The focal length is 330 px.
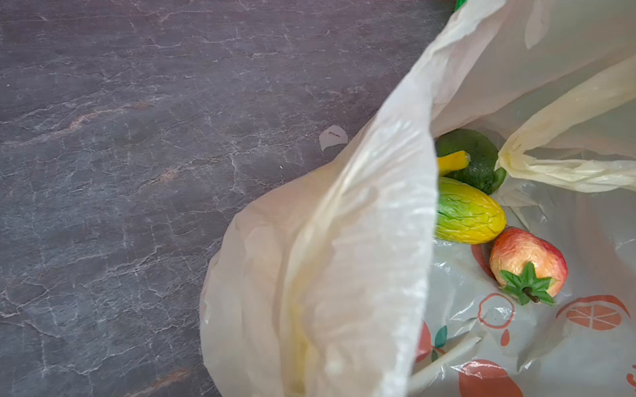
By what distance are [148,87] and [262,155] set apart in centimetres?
15.8

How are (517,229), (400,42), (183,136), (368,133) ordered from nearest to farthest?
(368,133)
(517,229)
(183,136)
(400,42)

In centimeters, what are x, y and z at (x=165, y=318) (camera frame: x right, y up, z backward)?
(-11.3, -8.4, -24.5)

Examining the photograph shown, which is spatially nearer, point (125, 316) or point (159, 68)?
point (125, 316)

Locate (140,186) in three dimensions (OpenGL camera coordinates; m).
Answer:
(-0.163, 0.010, -0.306)

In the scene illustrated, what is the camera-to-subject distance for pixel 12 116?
33.0cm

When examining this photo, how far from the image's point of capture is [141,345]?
23.3 centimetres

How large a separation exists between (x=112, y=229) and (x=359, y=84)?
325 mm

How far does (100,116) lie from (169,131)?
0.234 feet

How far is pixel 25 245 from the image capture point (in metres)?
0.261

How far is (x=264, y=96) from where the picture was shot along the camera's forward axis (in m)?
0.401

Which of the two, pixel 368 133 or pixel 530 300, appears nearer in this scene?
pixel 368 133

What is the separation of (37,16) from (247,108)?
299mm

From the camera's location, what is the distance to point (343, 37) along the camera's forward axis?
49.9 cm

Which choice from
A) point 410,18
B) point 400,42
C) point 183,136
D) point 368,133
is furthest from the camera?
point 410,18

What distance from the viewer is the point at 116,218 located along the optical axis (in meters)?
0.285

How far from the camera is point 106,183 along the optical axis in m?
0.303

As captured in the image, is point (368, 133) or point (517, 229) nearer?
point (368, 133)

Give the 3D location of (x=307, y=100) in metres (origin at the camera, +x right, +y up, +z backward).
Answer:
(-0.012, 0.112, -0.408)

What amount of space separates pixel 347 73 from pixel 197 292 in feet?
1.070

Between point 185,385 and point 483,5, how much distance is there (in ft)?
0.829

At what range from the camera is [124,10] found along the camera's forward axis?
1.498 ft

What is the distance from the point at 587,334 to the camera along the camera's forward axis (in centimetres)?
23.4
